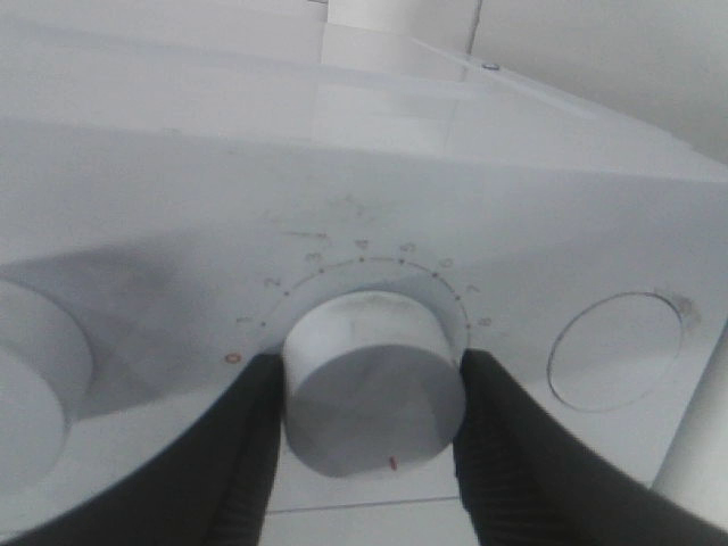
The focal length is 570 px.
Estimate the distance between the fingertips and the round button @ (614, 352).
Around 59 mm
